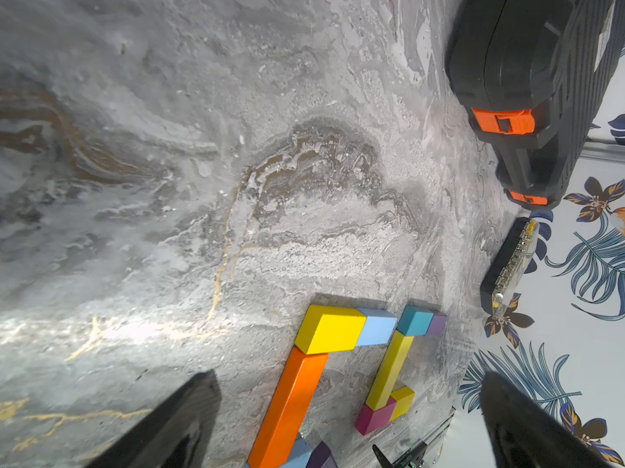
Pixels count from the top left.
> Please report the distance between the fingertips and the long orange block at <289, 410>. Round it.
Looks like 14 cm.
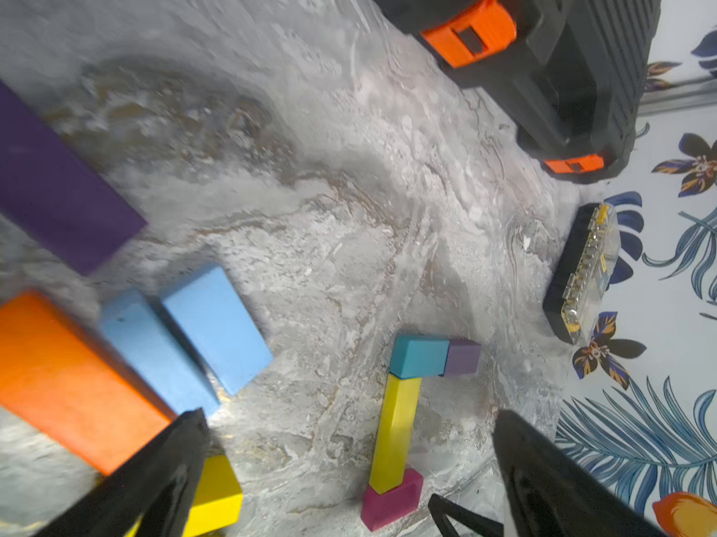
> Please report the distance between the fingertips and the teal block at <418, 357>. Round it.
Looks like 17 cm.
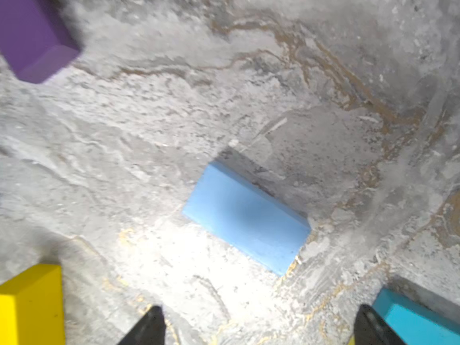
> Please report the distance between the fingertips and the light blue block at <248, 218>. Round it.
Looks like 5 cm.
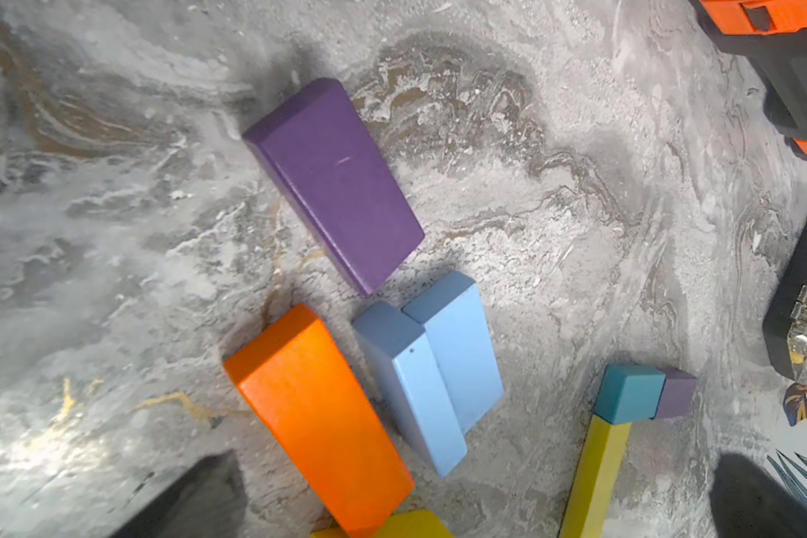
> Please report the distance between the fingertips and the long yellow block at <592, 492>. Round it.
Looks like 25 cm.
